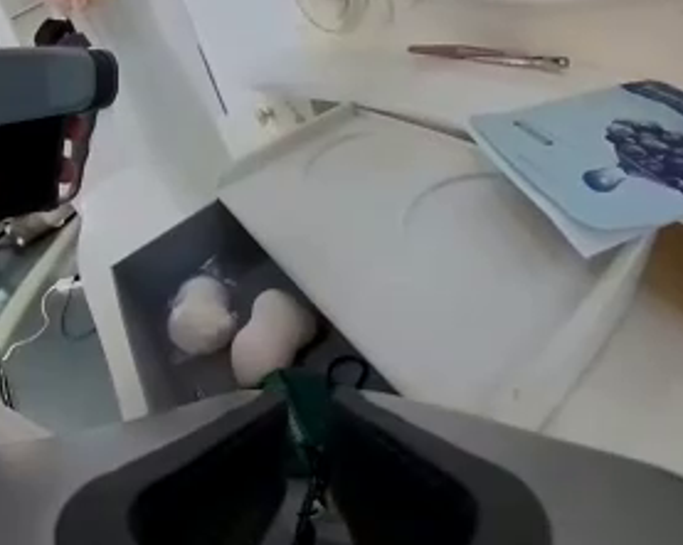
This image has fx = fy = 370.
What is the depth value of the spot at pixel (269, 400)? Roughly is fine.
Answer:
0.10 m
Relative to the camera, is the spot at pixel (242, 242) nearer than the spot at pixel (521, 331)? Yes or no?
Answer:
no
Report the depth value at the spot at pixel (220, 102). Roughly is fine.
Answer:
1.11 m
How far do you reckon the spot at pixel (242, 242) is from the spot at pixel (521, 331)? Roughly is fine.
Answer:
0.21 m
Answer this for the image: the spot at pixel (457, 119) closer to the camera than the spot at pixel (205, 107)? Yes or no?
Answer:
yes
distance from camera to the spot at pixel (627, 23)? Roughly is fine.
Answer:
0.19 m
